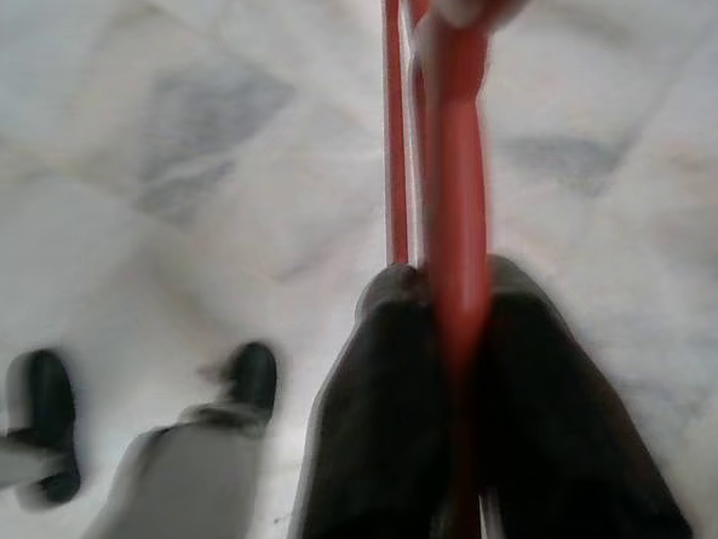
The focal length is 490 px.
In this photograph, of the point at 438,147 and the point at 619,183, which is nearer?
the point at 438,147

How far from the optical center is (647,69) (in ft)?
2.719

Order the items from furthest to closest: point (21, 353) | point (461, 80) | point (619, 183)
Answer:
1. point (619, 183)
2. point (21, 353)
3. point (461, 80)

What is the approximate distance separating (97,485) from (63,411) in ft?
0.364

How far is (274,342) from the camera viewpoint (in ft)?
2.259

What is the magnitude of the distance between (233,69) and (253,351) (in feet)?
1.268

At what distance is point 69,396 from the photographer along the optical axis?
25.55 inches

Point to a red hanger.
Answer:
(453, 153)

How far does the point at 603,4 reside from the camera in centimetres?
82.9

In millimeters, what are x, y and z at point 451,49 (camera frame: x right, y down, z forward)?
(13, -30, 66)

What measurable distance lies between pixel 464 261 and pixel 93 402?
717 mm

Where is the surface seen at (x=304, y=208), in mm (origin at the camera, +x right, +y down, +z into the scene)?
(-75, -84, 682)

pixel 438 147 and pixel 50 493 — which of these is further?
pixel 50 493

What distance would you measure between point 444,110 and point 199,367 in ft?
2.174

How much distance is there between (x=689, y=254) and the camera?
2.727 feet

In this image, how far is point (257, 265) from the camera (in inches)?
26.85

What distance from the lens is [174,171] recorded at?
0.668 meters

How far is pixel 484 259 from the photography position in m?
0.070
